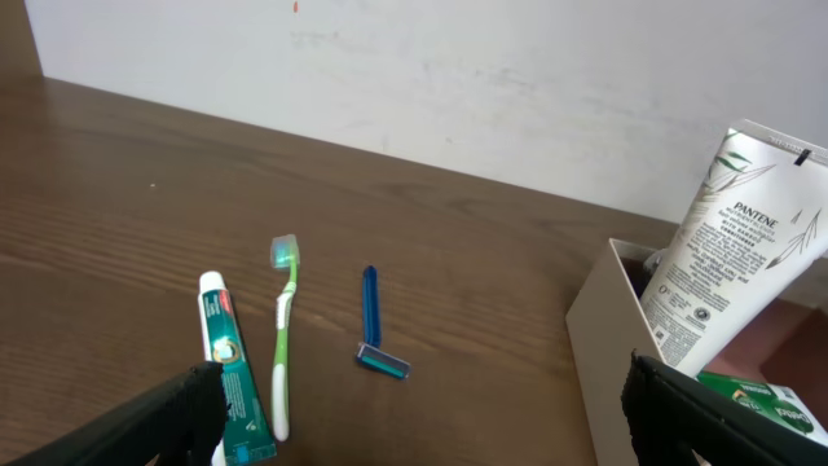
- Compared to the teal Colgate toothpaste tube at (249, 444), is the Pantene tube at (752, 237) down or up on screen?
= up
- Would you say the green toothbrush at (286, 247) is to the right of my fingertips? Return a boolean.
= False
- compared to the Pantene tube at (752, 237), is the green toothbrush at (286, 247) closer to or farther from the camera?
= farther
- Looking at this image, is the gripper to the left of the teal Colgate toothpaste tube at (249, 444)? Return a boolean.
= False
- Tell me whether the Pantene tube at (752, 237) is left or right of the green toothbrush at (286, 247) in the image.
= right
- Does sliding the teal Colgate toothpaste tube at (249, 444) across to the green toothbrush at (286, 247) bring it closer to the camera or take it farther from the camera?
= farther
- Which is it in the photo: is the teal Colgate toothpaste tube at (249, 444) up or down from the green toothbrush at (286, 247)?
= down
